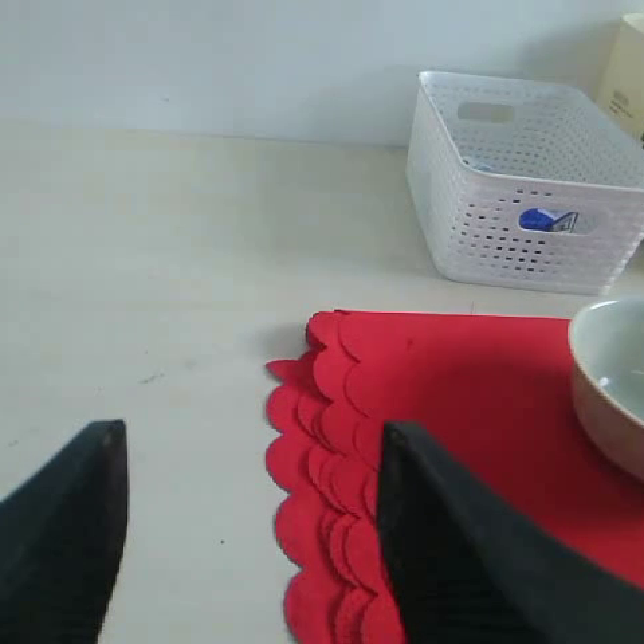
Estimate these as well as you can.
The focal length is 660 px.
how far r the fingers from the red cloth at <479, 379>
(Unit: cm) Return JSON.

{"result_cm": 30.2}

How far ahead of the fingertips is the bowl at <625, 342>, measured along the gripper's pointing direction? (Unit: cm) Return JSON.

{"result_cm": 24.7}

The gripper must shift which way to line up with the bowl at <625, 342>, left or right? Return JSON.

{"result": "right"}

